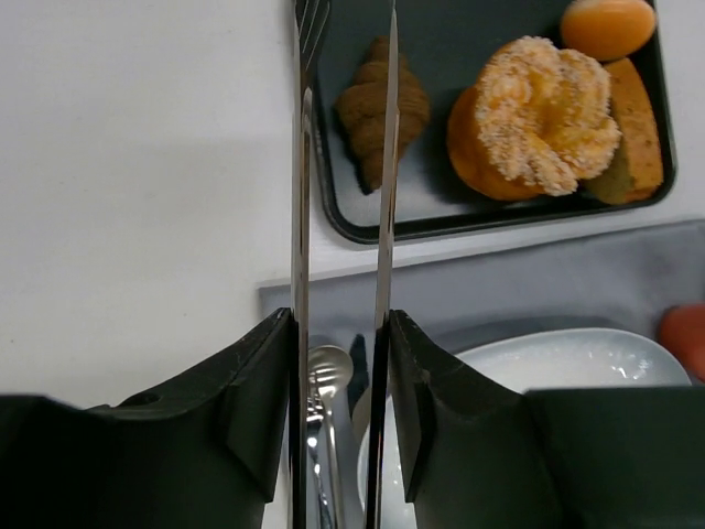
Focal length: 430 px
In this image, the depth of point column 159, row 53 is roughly 34.1 cm.
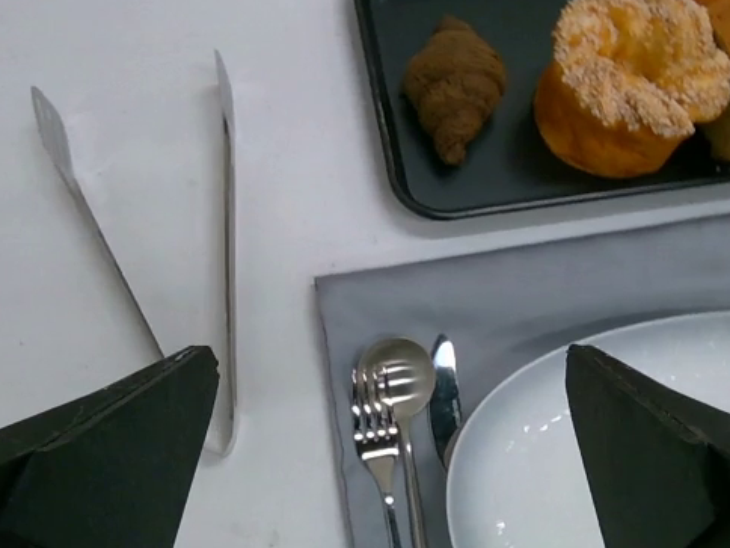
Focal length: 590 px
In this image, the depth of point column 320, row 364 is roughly 37.3 cm.
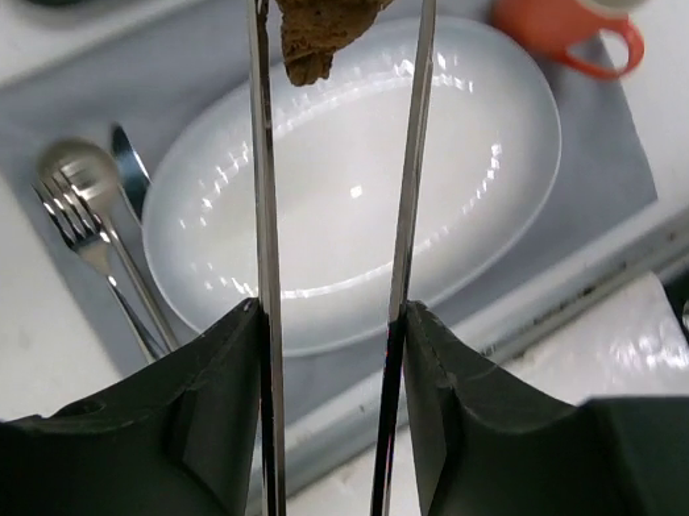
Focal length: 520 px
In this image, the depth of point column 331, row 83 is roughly 36.7 cm.
